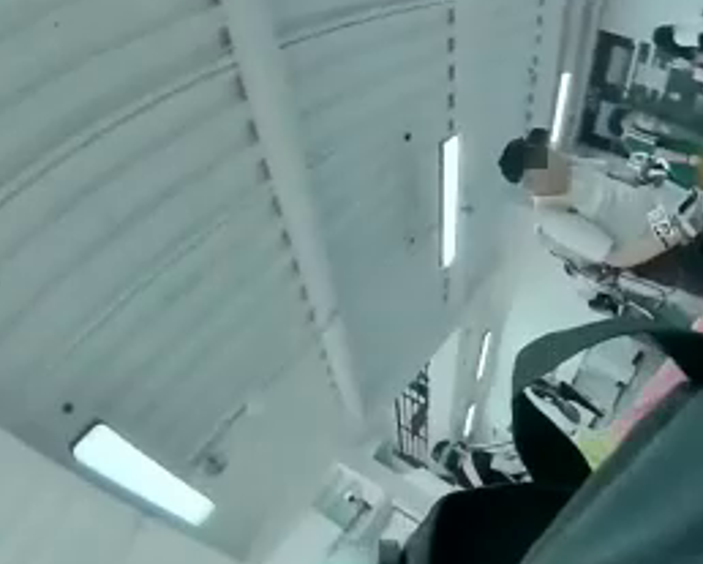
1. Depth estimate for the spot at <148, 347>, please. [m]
2.241 m
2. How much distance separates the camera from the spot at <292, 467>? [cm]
378.8 cm
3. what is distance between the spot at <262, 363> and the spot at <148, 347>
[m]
1.000 m
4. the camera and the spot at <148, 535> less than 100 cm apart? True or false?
false
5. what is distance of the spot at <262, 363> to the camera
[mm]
3080 mm
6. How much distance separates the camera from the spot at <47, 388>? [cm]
179.3 cm
